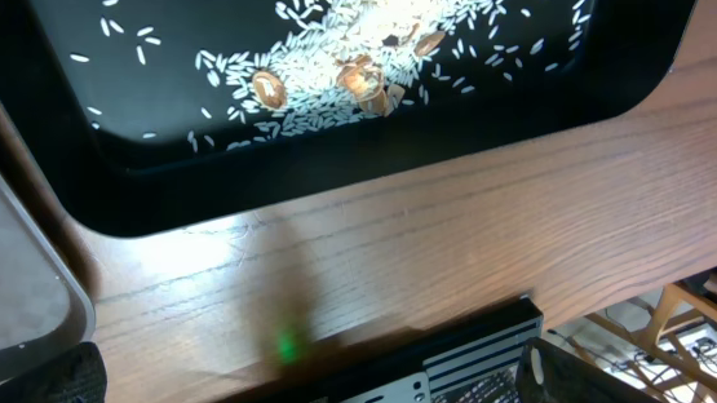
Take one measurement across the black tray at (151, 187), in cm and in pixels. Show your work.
True size ≈ 25.7 cm
Edges: (9, 115), (616, 115)
Size in pixels = 616 − 9 = 607 px
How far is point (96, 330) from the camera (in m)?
0.255
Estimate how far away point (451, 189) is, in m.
0.257
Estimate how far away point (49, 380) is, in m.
0.077
